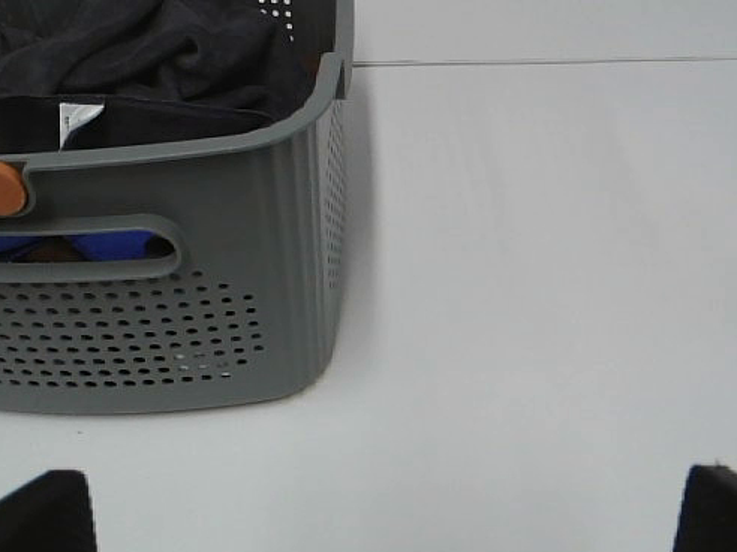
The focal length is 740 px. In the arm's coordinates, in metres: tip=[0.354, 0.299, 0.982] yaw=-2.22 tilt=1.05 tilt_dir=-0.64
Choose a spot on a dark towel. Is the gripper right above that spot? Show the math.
Dark towel: at (158, 60)
Where the gripper would land: below the picture
Offset right in the picture ≈ -0.146 m
Offset up in the picture ≈ 0.388 m
Picture right, in the arm's axes = (cos(yaw), sin(yaw)) = (cos(-2.22), sin(-2.22)) = (-0.605, -0.797)
Picture up, in the arm's axes = (-sin(yaw), cos(yaw)) = (0.797, -0.605)
Move = offset right * picture right + offset up * picture up = -0.146 * (-0.605, -0.797) + 0.388 * (0.797, -0.605) = (0.398, -0.118) m
New position = tip + move = (0.354, 0.299) + (0.398, -0.118) = (0.752, 0.181) m
Distance to move = sqrt(0.398^2 + (-0.118)^2) = 0.415 m
Lined up (within 0.02 m)? 0.415 >= 0.02, so no
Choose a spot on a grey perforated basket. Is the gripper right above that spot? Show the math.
Grey perforated basket: at (210, 305)
Where the gripper would land: below the picture
Offset right in the picture ≈ -0.085 m
Offset up in the picture ≈ 0.187 m
Picture right, in the arm's axes = (cos(yaw), sin(yaw)) = (cos(-2.22), sin(-2.22)) = (-0.605, -0.797)
Picture up, in the arm's axes = (-sin(yaw), cos(yaw)) = (0.797, -0.605)
Move = offset right * picture right + offset up * picture up = -0.085 * (-0.605, -0.797) + 0.187 * (0.797, -0.605) = (0.200, -0.045) m
New position = tip + move = (0.354, 0.299) + (0.200, -0.045) = (0.554, 0.254) m
Distance to move = sqrt(0.200^2 + (-0.045)^2) = 0.205 m
Lined up (within 0.02 m)? 0.205 >= 0.02, so no
